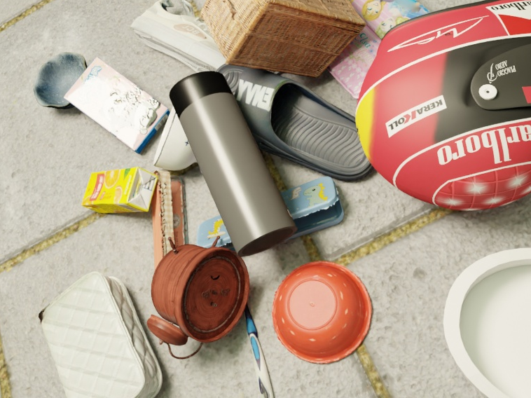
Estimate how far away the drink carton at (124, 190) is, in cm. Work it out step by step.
Edge pixels: (85, 191), (154, 189)
Real span across the view ≈ 10.4 cm
Span in pixels = √((154 − 85)² + (191 − 189)²) = 69 px
Focal length ≈ 640 px
Depth = focal length × real span / span in pixels = 640 × 10.4 / 69 = 96.5 cm
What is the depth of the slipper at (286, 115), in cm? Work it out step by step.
Edge pixels: (218, 69), (369, 174)
Real span across the view ≈ 25.5 cm
Span in pixels = √((369 − 218)² + (174 − 69)²) = 184 px
Depth = focal length × real span / span in pixels = 640 × 25.5 / 184 = 88.7 cm
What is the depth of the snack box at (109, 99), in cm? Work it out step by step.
Edge pixels: (79, 76), (155, 133)
Real span across the view ≈ 15.3 cm
Span in pixels = √((155 − 79)² + (133 − 76)²) = 95 px
Depth = focal length × real span / span in pixels = 640 × 15.3 / 95 = 103.1 cm
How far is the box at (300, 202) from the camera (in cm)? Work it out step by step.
Edge pixels: (197, 245), (339, 197)
Real span across the view ≈ 20.5 cm
Span in pixels = √((339 − 197)² + (245 − 197)²) = 150 px
Depth = focal length × real span / span in pixels = 640 × 20.5 / 150 = 87.5 cm
